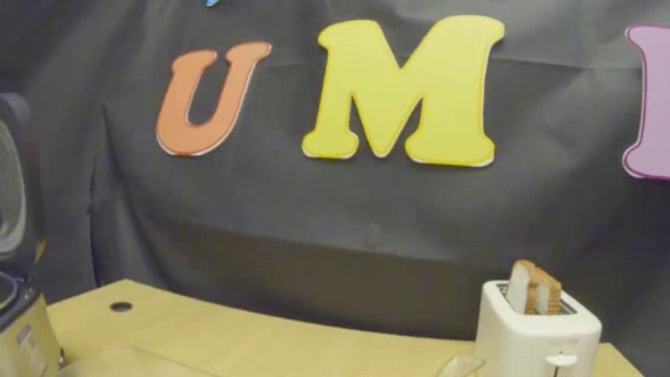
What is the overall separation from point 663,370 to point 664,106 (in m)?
0.544

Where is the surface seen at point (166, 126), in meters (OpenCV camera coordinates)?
(-0.456, -0.185, 0.901)

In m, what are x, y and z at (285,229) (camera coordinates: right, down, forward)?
(-0.098, 0.085, 0.721)

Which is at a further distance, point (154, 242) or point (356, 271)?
point (154, 242)

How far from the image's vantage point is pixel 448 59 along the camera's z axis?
596mm

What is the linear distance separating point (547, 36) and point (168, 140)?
0.864 m

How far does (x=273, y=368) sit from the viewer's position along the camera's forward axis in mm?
519

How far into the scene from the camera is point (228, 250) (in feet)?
2.579

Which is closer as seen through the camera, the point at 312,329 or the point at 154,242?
the point at 312,329

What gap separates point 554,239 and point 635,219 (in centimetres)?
14.1

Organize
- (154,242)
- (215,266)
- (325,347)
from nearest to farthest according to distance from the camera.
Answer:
(325,347)
(215,266)
(154,242)

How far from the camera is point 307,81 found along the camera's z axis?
73.7 centimetres

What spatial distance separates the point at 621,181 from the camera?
45.1cm

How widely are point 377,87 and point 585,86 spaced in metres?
0.355

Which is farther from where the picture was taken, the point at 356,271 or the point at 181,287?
the point at 181,287

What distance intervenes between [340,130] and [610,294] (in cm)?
58.2

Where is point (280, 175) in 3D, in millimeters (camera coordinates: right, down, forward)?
(-109, -29, 735)

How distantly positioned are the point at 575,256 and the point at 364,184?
381 mm

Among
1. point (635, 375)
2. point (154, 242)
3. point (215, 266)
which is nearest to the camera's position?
point (635, 375)

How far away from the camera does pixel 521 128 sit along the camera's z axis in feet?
1.748

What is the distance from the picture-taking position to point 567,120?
0.492 m

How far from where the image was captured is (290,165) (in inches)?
28.64

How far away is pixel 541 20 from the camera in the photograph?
1.700 ft
